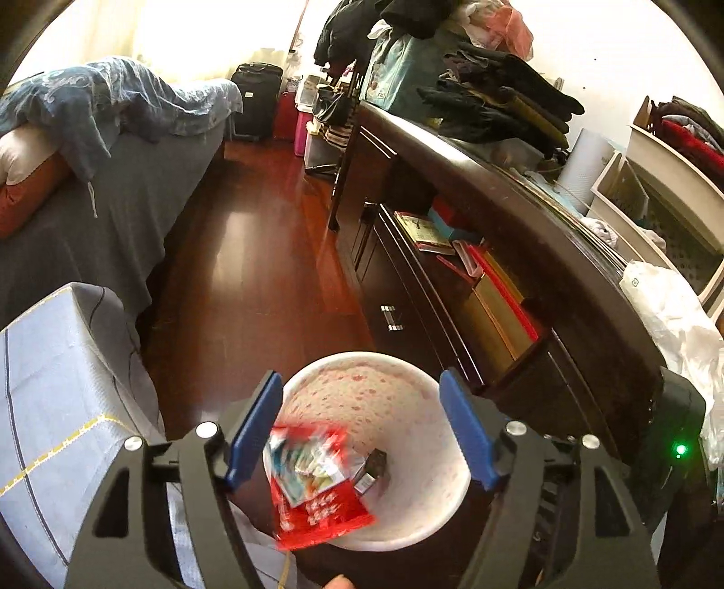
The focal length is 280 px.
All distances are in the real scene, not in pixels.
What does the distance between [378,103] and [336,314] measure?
0.746 metres

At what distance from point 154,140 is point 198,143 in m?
0.489

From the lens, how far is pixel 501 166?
1.557 ft

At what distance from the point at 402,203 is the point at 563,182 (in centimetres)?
48.0

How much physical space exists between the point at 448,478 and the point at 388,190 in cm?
73.5

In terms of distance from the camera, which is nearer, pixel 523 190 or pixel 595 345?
pixel 595 345

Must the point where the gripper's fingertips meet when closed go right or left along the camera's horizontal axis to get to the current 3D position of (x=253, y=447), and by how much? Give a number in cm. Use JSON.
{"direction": "left", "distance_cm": 3.6}

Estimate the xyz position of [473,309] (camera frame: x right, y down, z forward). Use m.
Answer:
(0.237, 0.018, 0.566)

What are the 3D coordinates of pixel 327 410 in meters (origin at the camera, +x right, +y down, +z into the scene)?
(-0.055, 0.164, 0.393)

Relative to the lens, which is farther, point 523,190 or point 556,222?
point 523,190

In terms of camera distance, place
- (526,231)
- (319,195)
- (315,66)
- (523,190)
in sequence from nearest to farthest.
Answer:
(526,231)
(523,190)
(319,195)
(315,66)

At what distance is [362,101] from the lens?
93.4 cm

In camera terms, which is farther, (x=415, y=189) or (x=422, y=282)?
(x=415, y=189)

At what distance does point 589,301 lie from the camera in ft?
0.799

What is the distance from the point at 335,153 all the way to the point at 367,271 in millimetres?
1177

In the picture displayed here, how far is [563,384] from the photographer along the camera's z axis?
27.5 centimetres

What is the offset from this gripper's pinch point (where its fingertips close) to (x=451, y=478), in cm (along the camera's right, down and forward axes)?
(9.9, 16.3, 12.3)

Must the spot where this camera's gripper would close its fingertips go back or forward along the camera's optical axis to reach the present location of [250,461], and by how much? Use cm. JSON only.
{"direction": "back", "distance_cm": 5.9}

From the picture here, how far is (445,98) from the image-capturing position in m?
0.459

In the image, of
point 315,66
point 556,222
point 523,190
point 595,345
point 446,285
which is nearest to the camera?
point 595,345

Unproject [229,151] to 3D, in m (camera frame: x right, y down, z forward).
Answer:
(-1.051, -1.167, 1.767)

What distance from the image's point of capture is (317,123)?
154.5 cm

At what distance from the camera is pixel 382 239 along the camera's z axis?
78.6cm

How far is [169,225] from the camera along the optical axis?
0.727 m

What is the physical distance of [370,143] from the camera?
2.803 feet

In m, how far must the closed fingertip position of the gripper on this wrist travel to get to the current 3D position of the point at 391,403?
0.265

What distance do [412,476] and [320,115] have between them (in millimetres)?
1690
